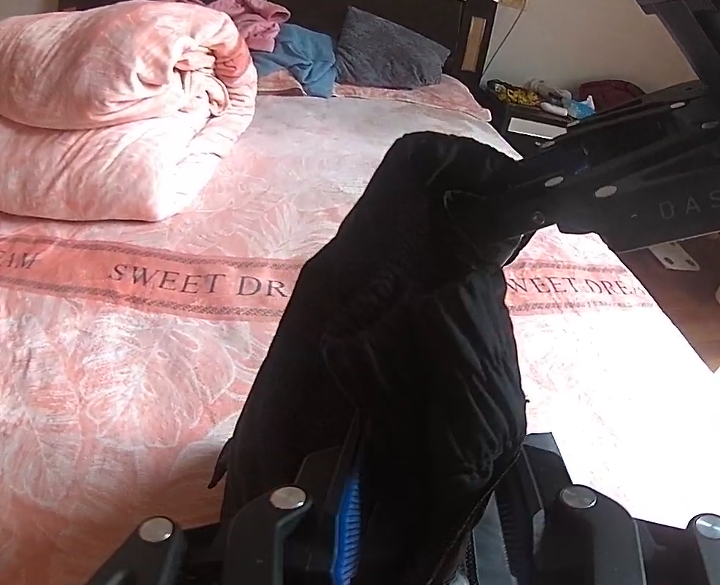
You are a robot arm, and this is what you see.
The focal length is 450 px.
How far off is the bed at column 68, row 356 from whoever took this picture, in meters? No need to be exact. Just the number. 0.48
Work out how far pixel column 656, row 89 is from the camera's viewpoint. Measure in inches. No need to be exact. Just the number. 75
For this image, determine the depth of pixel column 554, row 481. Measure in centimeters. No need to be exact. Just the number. 8
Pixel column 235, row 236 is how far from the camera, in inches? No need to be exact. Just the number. 29
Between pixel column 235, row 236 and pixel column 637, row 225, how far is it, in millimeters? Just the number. 683
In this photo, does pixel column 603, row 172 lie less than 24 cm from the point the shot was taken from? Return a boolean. True
